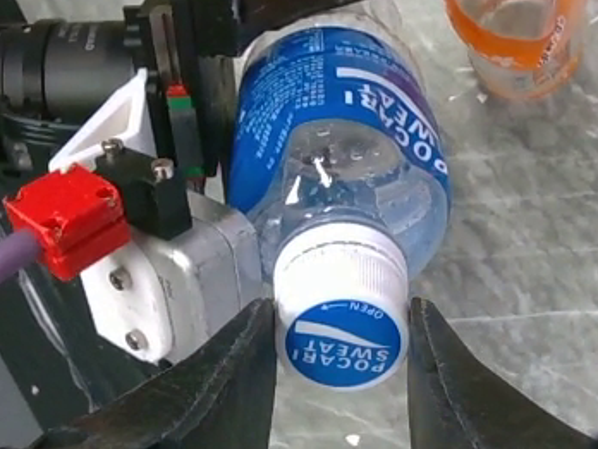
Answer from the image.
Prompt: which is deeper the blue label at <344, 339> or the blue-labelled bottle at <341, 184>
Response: Looks like the blue-labelled bottle.

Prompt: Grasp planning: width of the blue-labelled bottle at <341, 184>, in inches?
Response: 2.2 inches or so.

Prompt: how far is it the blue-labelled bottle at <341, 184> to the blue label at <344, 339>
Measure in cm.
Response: Approximately 4.8 centimetres.

